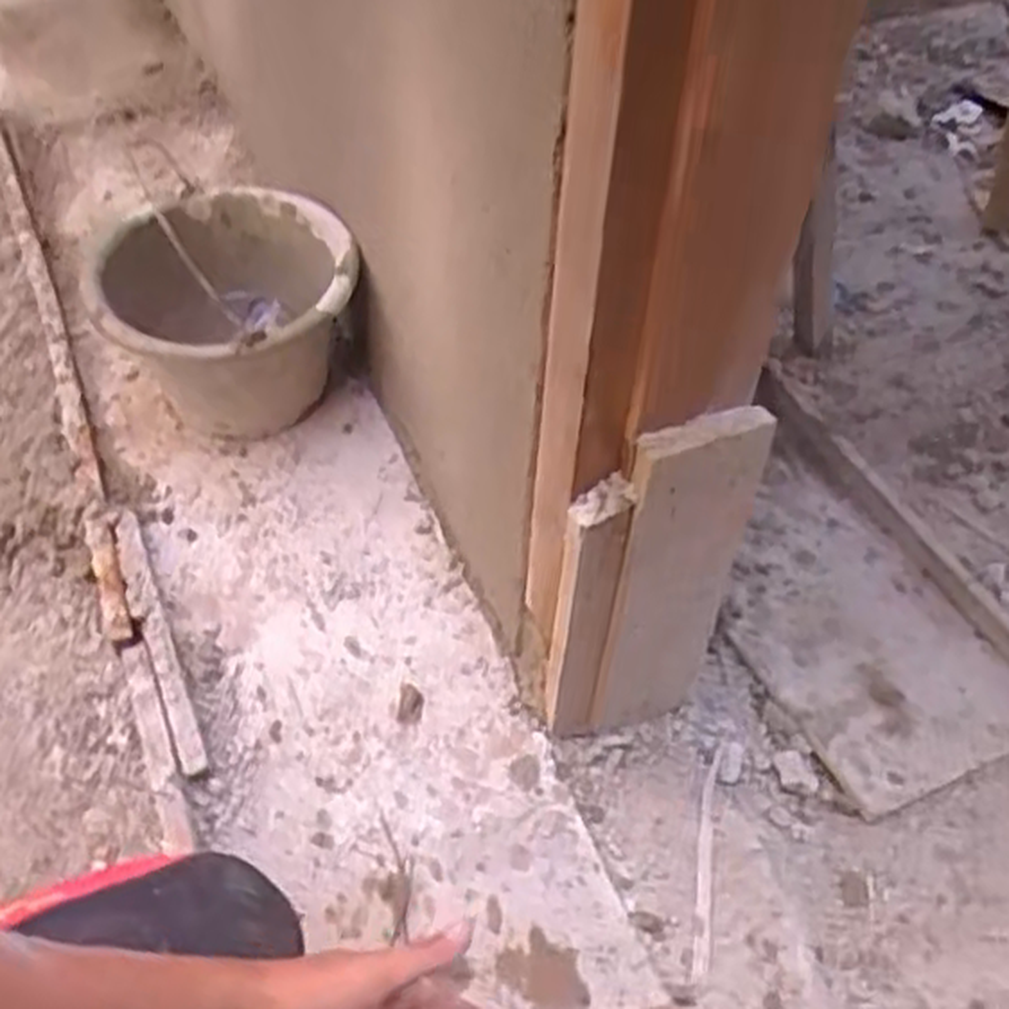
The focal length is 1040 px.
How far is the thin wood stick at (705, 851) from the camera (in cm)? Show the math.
Edge pixels: (712, 757), (701, 981)
Real span ≈ 18.2 cm
Span in the image = √((712 - 701)² + (981 - 757)²) = 224 px
Distance = focal length × real span / span in the image = 1040 × 18.2 / 224 = 84.5 cm
